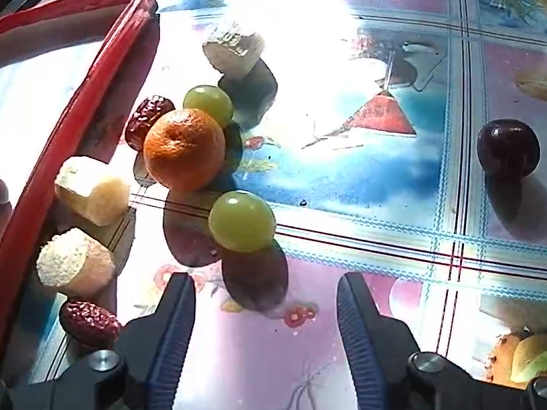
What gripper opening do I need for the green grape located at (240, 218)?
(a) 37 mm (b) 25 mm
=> b
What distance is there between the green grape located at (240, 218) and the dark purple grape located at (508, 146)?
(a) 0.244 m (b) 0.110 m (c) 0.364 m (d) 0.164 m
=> b
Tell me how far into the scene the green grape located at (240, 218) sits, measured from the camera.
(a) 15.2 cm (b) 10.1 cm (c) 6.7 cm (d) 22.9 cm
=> a
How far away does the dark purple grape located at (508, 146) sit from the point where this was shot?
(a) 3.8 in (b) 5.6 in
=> b
